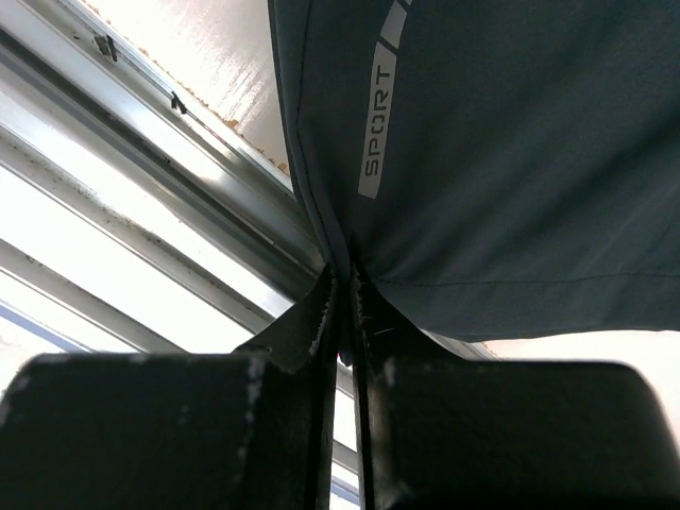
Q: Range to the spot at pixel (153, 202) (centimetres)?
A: About 13.9 cm from the camera.
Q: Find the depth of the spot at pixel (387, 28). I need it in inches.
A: Somewhere near 4.8 in.
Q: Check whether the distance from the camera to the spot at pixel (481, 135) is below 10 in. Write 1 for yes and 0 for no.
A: 1
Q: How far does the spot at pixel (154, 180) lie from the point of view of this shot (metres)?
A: Around 0.137 m.
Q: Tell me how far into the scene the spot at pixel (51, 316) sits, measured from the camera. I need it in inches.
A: About 5.8 in from the camera.
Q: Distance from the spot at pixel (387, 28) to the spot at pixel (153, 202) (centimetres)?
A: Close to 9.3 cm.
